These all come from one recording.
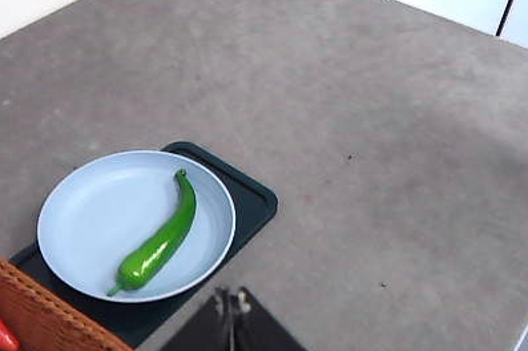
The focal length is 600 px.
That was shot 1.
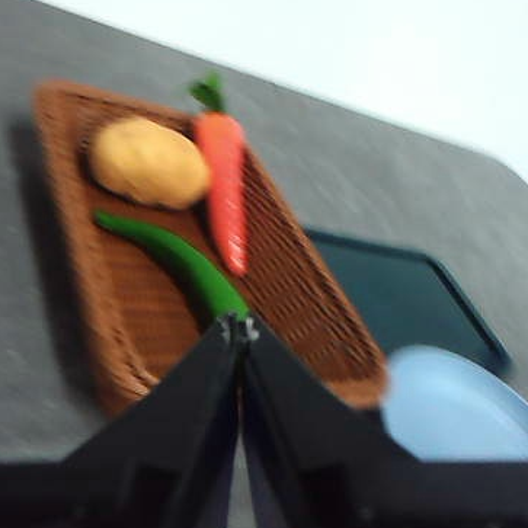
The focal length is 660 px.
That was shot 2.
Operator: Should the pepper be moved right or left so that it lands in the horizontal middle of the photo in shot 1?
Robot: right
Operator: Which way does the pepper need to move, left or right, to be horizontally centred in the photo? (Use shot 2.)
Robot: right
